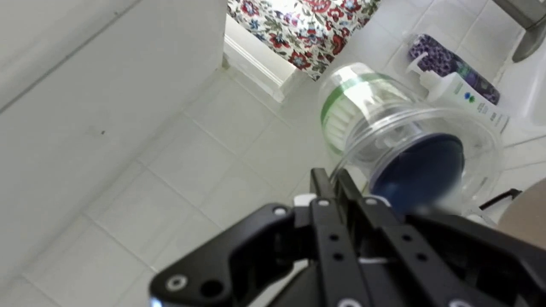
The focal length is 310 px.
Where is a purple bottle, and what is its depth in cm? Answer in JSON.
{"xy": [442, 62], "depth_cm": 66.4}
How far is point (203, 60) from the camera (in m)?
0.498
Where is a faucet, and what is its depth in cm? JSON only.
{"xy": [526, 13], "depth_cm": 75.0}
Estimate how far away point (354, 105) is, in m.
0.177
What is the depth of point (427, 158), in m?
0.167
